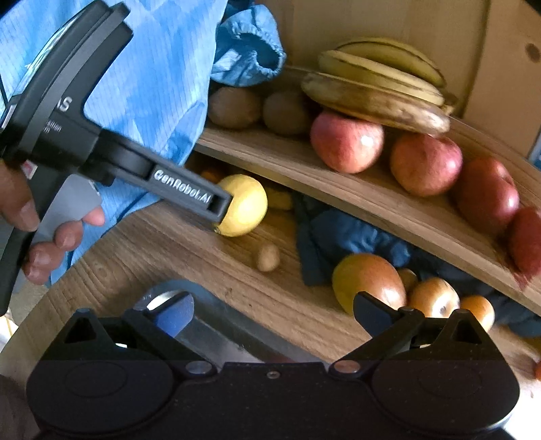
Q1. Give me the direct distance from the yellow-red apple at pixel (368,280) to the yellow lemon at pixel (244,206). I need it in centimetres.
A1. Estimated: 12.1 centimetres.

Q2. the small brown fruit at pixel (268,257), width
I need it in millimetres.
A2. Best guess: 22 millimetres.

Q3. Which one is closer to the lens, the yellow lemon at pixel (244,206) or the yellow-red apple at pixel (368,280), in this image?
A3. Pretty sure it's the yellow-red apple.

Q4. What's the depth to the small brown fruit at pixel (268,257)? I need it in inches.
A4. Depth: 8.2 inches.

